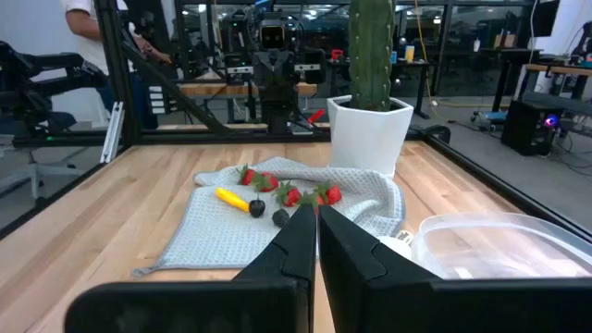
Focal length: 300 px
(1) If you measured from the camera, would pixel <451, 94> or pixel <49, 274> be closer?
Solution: pixel <49, 274>
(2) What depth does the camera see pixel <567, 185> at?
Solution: 2.36 m
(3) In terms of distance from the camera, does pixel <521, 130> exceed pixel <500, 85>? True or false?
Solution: false
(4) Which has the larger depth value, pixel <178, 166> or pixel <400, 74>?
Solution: pixel <400, 74>
